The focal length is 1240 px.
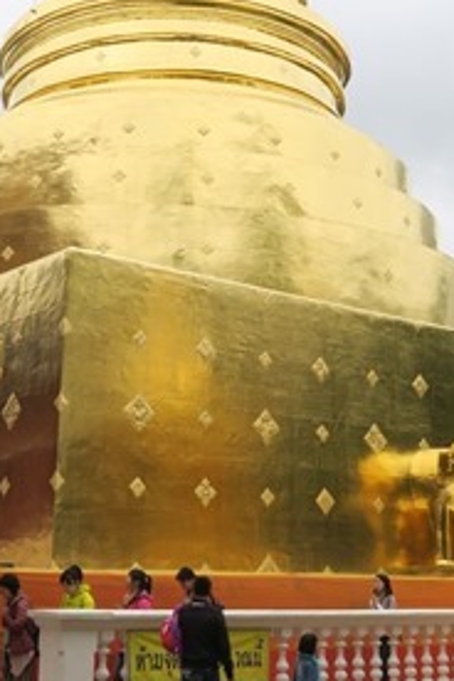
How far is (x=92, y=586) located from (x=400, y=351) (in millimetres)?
4807

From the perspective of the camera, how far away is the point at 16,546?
1097cm

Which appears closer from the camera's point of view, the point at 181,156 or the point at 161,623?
the point at 161,623

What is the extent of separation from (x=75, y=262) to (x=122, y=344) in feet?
2.87

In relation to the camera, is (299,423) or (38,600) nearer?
(38,600)

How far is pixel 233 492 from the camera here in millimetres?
11904

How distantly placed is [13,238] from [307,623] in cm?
635

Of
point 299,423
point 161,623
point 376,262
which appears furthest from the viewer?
point 376,262

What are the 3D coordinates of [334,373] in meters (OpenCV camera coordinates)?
(1.11, 0.33, 12.98)

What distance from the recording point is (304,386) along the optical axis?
1273cm

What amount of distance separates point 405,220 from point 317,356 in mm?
3610

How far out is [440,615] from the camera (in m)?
10.3

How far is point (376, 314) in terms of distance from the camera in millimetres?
13567

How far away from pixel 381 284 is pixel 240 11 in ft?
15.6

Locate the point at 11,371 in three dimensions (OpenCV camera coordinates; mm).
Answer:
(-2029, 282, 11685)

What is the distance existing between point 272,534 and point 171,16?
7.84m

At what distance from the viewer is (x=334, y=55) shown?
60.3 ft

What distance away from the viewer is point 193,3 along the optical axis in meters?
16.7

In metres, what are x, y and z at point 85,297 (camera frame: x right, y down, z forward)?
(-1.31, -0.40, 11.42)

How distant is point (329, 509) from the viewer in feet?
41.1

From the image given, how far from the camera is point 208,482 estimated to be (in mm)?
11792

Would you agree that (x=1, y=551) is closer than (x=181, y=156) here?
Yes

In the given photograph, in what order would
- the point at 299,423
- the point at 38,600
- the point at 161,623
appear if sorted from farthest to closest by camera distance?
the point at 299,423 > the point at 38,600 > the point at 161,623
